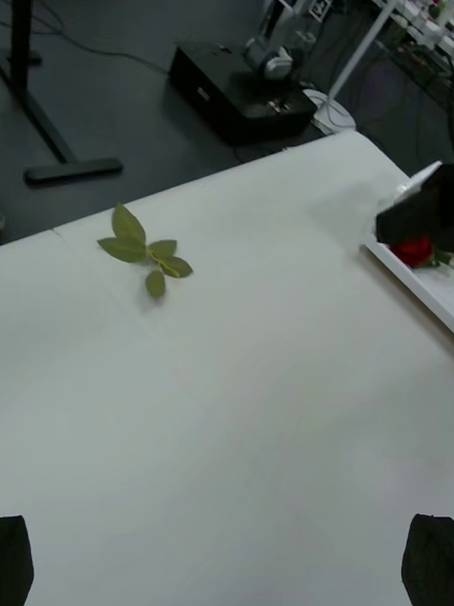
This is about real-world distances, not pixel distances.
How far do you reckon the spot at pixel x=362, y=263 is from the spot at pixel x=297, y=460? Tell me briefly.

41.2 cm or so.

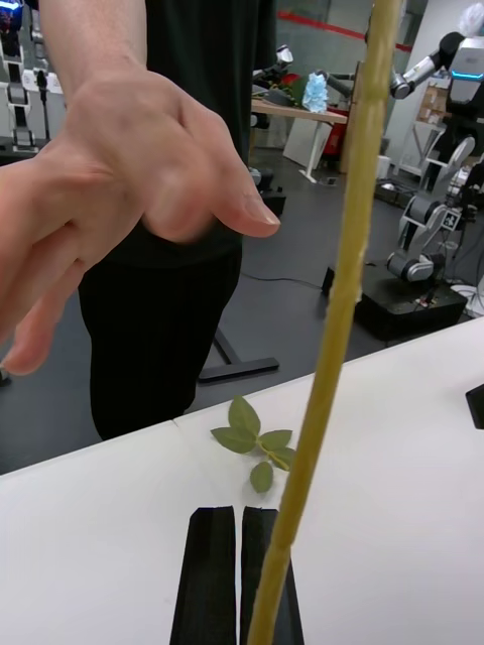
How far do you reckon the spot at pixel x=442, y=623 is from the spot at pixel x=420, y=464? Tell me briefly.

19.1 cm or so.

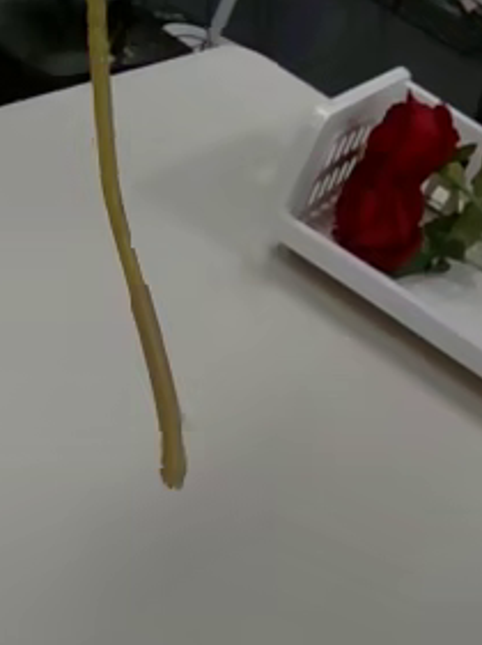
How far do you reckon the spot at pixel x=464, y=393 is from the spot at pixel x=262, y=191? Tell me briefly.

26.8 cm or so.

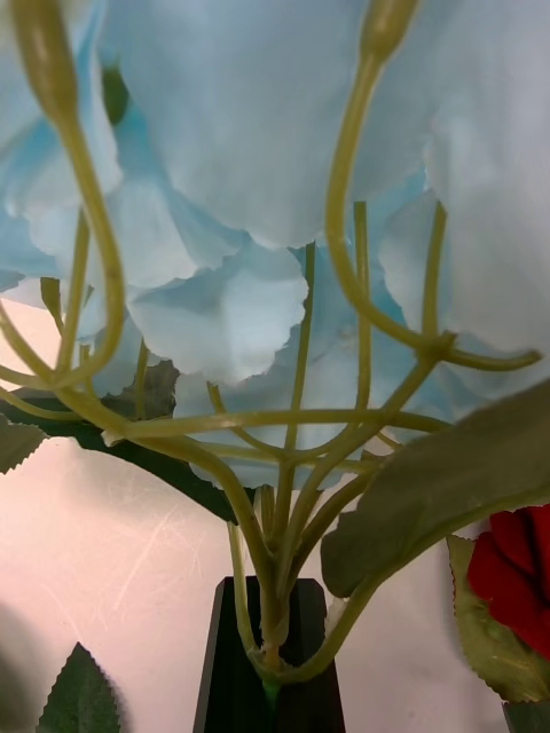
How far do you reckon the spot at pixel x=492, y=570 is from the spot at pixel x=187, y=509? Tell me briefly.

11.2 cm or so.

